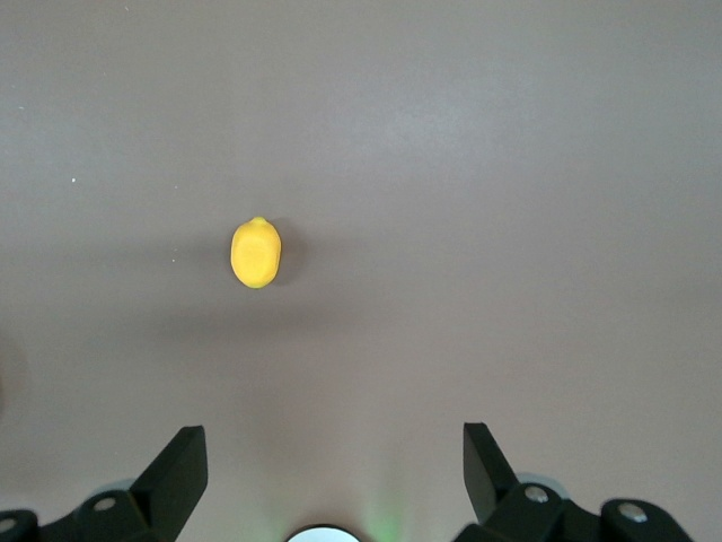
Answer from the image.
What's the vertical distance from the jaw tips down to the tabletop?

about 433 millimeters

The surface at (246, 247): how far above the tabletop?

about 62 millimeters

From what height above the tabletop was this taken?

about 580 millimeters

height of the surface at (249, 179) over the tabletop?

about 0 millimeters

